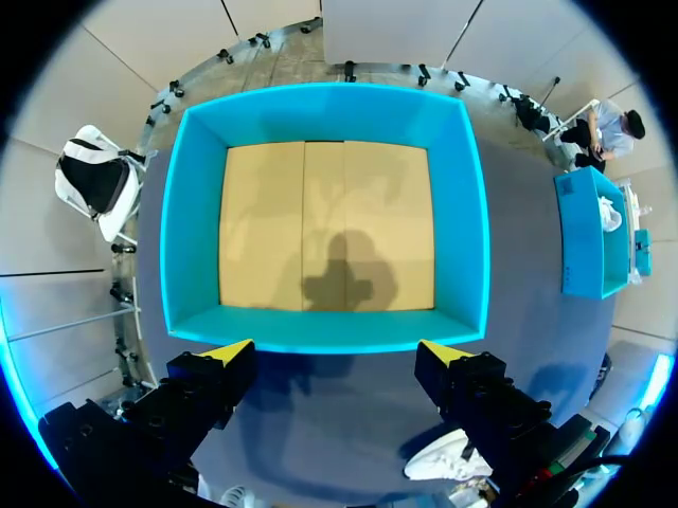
The distance from the camera to the spot at pixel (184, 146) comes out to 0.218 metres.
The nearer to the camera, of the spot at pixel (288, 264) and the spot at pixel (465, 110), is the spot at pixel (465, 110).
Looking through the camera, the spot at pixel (191, 247) is about 0.261 metres away.
The distance from the camera to the spot at pixel (507, 298) is 0.347 metres.
